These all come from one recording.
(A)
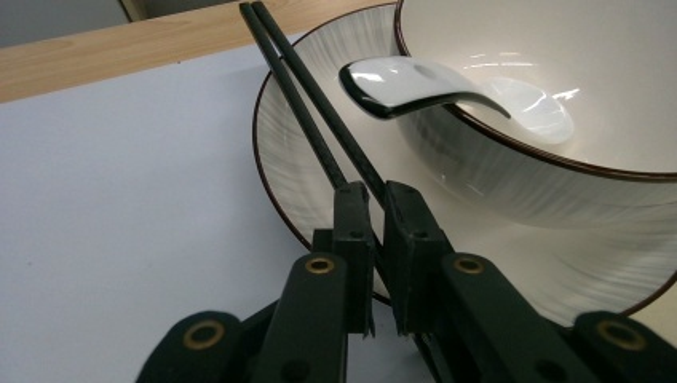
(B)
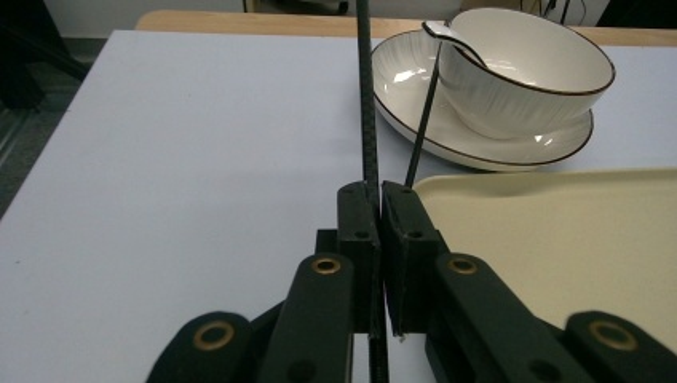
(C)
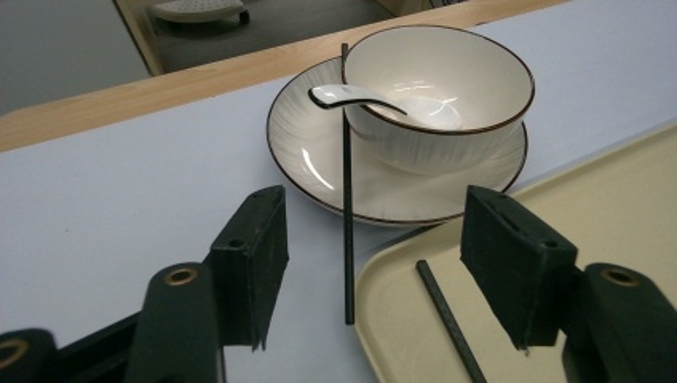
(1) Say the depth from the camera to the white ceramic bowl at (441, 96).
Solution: About 255 mm.
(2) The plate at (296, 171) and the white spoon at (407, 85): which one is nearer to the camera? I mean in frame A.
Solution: The white spoon.
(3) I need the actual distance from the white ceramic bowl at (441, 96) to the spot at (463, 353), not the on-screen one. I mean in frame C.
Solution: About 173 mm.
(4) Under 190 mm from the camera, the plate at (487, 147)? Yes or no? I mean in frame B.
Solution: No.
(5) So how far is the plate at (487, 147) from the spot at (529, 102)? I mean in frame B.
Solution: About 56 mm.
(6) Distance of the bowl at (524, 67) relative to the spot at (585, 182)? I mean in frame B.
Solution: About 104 mm.
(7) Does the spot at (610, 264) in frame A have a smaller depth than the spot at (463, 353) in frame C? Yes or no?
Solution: Yes.
